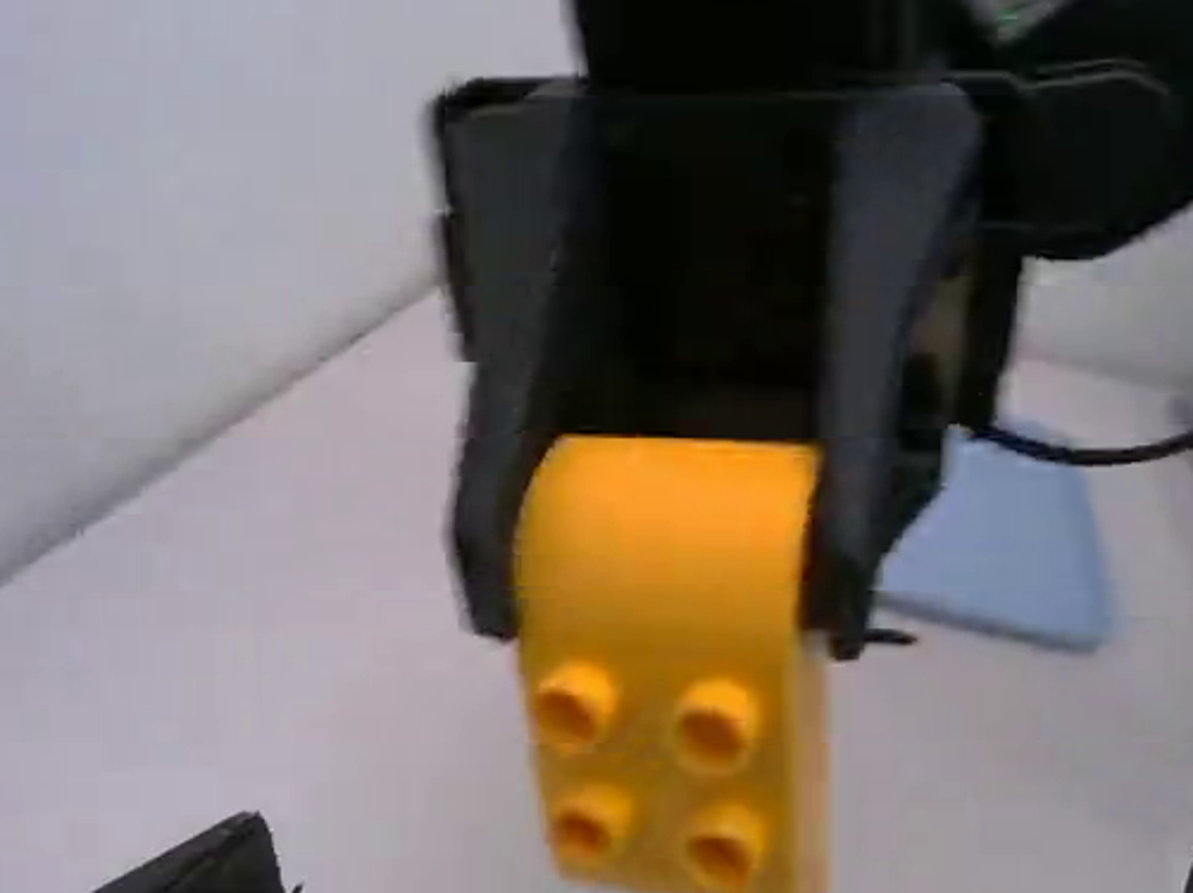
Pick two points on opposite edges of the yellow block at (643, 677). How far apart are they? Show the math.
Actual size ≈ 3.3 cm
Edge pixels: (525, 677), (820, 677)
Size in pixels = 820 - 525 = 295 px
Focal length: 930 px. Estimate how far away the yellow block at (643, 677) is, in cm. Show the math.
Depth = focal length * actual size / size in pixels = 930 * 3.3 / 295 = 10.4 cm
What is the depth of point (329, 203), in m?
0.691
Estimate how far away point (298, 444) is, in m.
0.608
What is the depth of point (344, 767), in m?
0.399
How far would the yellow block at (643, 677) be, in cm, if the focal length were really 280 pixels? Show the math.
Depth = focal length * actual size / size in pixels = 280 * 3.3 / 295 = 3.1 cm
